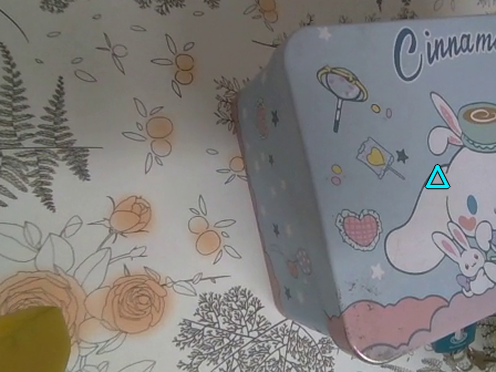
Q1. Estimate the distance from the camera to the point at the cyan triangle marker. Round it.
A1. around 18 centimetres

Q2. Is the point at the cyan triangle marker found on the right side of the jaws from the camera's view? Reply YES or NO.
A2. YES

